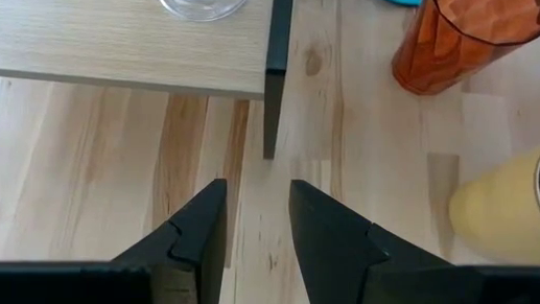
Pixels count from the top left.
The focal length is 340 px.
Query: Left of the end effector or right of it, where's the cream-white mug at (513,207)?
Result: right
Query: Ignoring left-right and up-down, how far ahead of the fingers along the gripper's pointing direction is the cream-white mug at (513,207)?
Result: 108 mm
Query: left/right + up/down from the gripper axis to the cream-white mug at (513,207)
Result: right 186 mm, down 70 mm
